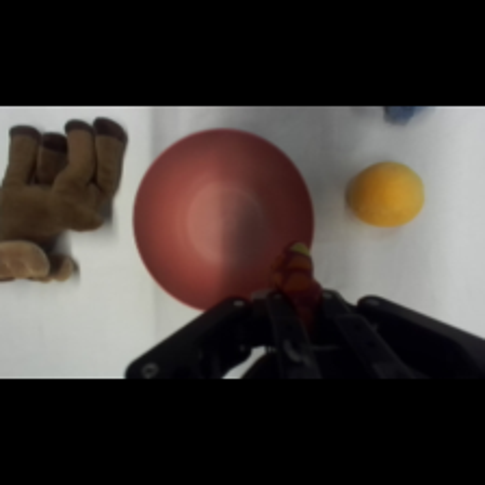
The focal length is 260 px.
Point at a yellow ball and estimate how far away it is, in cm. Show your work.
Pixel: (384, 193)
Opposite edges: (385, 163), (385, 226)
Size in pixels = 226 - 163 = 63 px
Actual size ≈ 6.0 cm
Distance = focal length × actual size / size in pixels = 260 × 6.0 / 63 = 24.8 cm
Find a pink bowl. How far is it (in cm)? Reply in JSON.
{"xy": [217, 217], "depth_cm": 30.6}
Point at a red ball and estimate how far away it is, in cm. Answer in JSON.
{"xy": [295, 269], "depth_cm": 12.8}
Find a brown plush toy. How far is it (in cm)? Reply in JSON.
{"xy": [55, 200], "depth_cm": 26.8}
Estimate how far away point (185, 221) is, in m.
0.30
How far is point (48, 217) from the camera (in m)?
0.28
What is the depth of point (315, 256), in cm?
31.2
